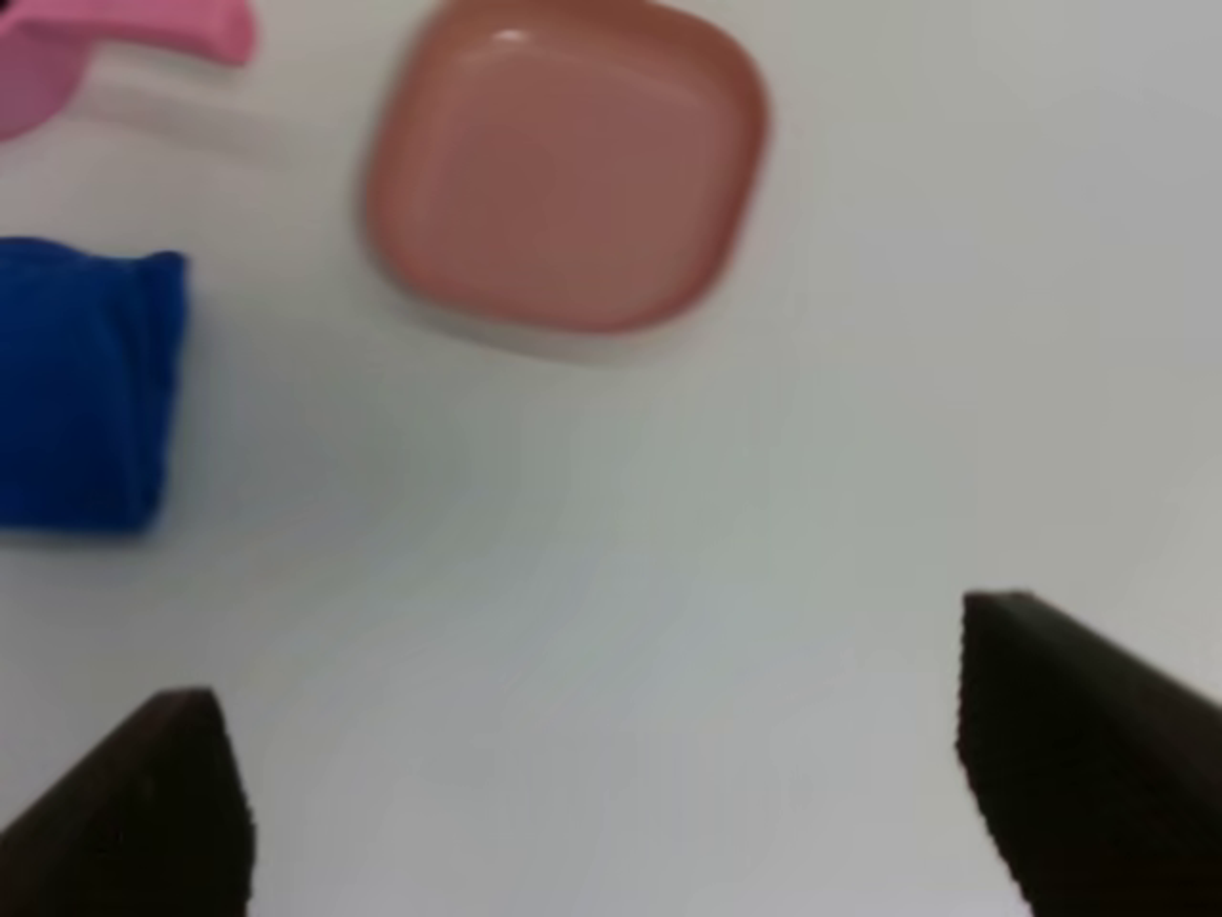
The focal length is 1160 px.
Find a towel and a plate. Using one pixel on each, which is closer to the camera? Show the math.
Towel: pixel (83, 383), depth ≈ 38.1 cm
Plate: pixel (568, 172), depth ≈ 43.8 cm
Comparison: 38.1 < 43.8
Closer to the camera: towel
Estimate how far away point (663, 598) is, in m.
0.386
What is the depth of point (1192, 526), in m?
0.412
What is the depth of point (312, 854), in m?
0.350
